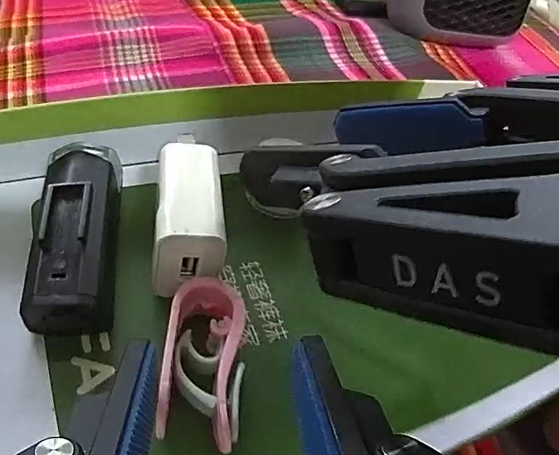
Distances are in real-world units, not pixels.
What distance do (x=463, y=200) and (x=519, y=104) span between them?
0.08 metres

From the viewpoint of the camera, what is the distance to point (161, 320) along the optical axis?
15.8cm

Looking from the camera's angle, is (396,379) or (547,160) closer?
(547,160)

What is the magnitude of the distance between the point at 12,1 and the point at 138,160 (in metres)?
0.21

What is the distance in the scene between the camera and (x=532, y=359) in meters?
0.18

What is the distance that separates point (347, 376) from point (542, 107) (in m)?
0.10

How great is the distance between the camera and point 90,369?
0.14 meters

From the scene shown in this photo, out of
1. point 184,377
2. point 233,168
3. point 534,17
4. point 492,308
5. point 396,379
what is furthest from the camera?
point 534,17

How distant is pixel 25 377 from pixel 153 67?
0.18 meters

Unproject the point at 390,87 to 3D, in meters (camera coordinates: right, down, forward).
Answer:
(0.051, -0.062, 0.221)

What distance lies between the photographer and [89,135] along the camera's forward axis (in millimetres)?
177

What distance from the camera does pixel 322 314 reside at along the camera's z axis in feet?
0.57

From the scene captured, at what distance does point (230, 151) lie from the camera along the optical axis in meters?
0.21

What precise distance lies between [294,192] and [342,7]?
263mm

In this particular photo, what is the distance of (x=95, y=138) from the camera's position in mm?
178

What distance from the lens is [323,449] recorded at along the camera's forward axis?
0.09 metres

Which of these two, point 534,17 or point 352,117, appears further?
point 534,17

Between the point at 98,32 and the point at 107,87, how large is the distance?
2.36 inches

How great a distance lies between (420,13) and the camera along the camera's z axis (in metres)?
0.31

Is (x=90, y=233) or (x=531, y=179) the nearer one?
(x=531, y=179)

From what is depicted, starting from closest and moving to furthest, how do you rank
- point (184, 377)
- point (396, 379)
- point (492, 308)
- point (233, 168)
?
point (492, 308)
point (184, 377)
point (396, 379)
point (233, 168)

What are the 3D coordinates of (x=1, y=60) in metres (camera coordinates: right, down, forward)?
(-0.151, -0.093, 0.240)

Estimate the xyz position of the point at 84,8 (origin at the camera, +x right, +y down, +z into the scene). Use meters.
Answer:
(-0.124, -0.143, 0.293)
